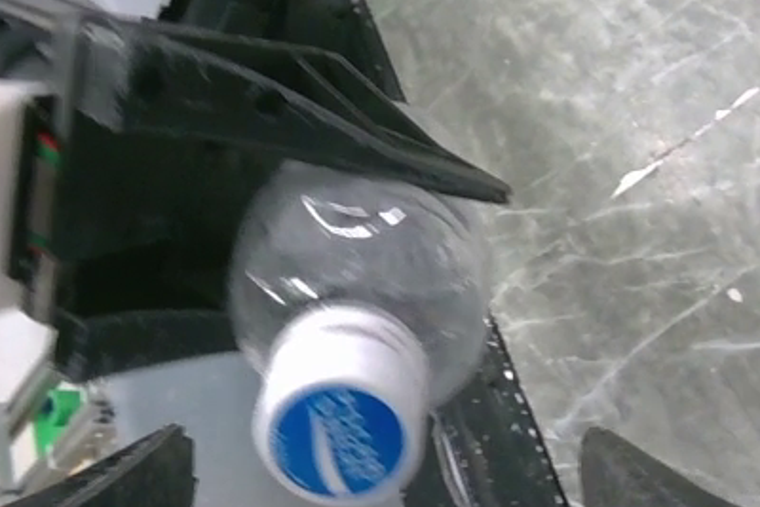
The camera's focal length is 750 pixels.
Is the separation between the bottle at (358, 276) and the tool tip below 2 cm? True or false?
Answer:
false
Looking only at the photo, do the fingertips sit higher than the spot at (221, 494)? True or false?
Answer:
true
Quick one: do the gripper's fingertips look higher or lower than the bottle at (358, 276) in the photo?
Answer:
lower
